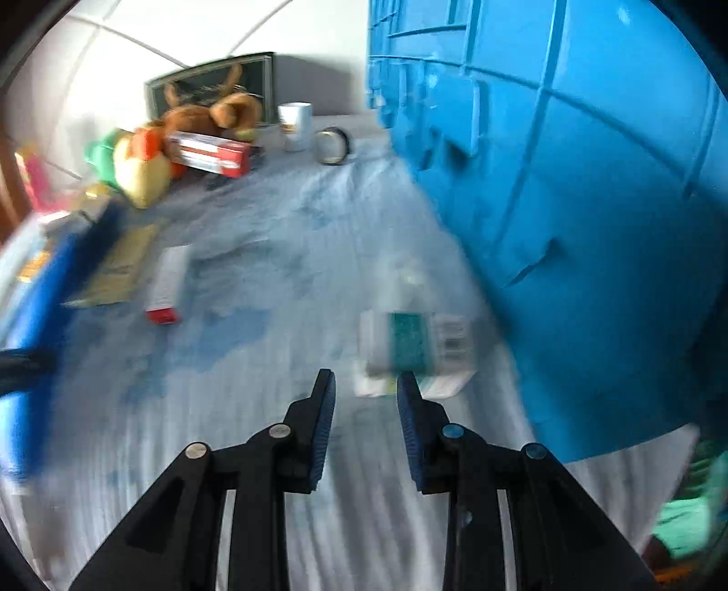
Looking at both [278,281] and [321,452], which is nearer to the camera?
[321,452]

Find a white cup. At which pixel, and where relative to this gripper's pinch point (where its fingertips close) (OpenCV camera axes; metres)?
(296,120), offset (-0.101, -0.315, 0.211)

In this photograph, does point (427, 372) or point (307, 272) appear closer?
point (427, 372)

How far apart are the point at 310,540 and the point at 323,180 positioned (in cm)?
34.8

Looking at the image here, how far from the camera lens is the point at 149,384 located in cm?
14.2

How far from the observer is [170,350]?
161 mm

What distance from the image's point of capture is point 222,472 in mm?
62

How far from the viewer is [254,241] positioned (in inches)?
9.24

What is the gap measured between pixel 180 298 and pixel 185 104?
0.484 m

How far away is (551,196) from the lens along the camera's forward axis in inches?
2.95

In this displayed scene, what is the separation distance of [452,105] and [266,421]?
0.202 meters

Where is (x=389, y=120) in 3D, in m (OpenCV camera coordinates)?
(0.028, -0.197, 0.247)

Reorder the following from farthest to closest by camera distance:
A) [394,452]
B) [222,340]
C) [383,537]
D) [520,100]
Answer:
[222,340], [394,452], [383,537], [520,100]

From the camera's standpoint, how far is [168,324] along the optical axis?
17.3 cm

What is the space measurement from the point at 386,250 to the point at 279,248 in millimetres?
93

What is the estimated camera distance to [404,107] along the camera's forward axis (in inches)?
7.54

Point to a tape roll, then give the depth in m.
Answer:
(335, 145), 0.324 m

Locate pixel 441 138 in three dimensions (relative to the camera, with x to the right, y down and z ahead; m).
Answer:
(0.048, -0.105, 0.146)

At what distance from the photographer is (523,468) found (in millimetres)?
58

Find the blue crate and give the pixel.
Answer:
(569, 204)
